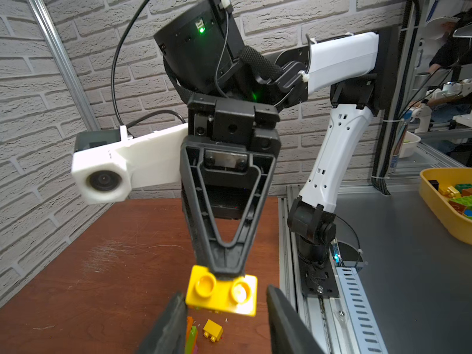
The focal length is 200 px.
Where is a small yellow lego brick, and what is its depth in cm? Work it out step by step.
Pixel: (212, 294)
Opposite edges: (188, 284), (256, 297)
Size in the image = √((256 − 188)² + (297 − 284)²) = 69 px
Physical size ≈ 3.2 cm
Depth = focal length × physical size ÷ size in the image = 200 × 3.2 ÷ 69 = 9.3 cm
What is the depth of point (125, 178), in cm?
14.8
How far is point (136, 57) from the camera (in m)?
0.64
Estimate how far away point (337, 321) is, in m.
0.36
